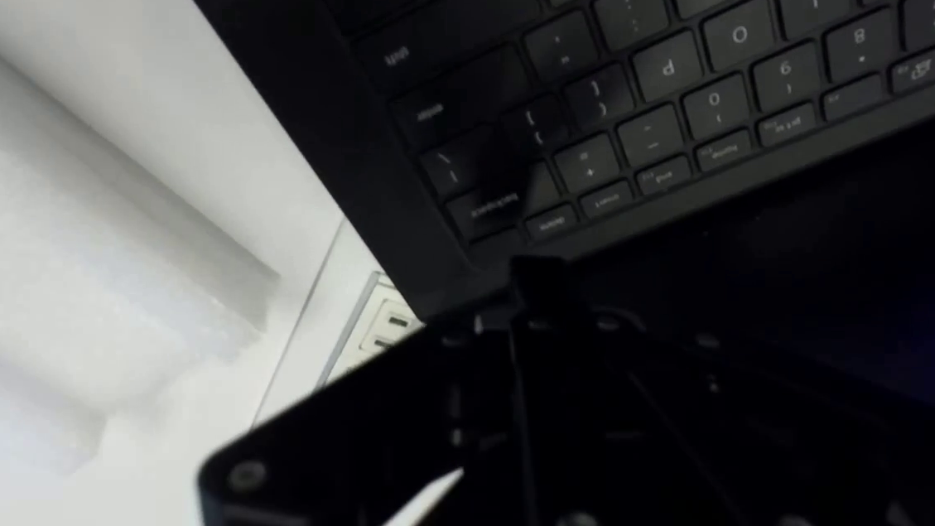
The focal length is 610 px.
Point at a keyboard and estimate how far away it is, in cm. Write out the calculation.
Location: (595, 63)
Edges: (381, 96), (900, 96)
Apparent size = 900 − 381 = 519 px
Physical size ≈ 14.6 cm
Depth = focal length × physical size / apparent size = 610 × 14.6 / 519 = 17.2 cm
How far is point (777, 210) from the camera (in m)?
0.193
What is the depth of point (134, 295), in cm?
17.9
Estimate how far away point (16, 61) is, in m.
0.162
